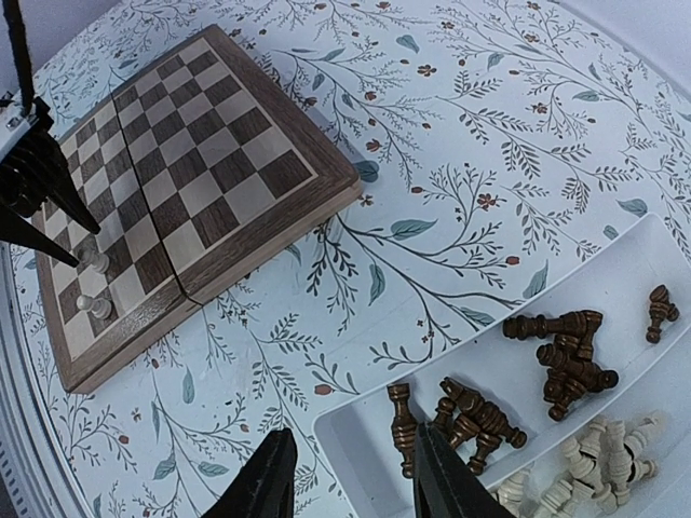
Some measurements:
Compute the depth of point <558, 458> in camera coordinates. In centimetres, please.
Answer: 18 cm
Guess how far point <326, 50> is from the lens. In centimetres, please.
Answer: 33 cm
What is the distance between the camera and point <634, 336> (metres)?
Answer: 0.20 m
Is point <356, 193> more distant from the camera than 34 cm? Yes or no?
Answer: no
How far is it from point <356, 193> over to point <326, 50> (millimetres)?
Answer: 179 mm
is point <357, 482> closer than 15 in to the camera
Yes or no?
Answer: yes
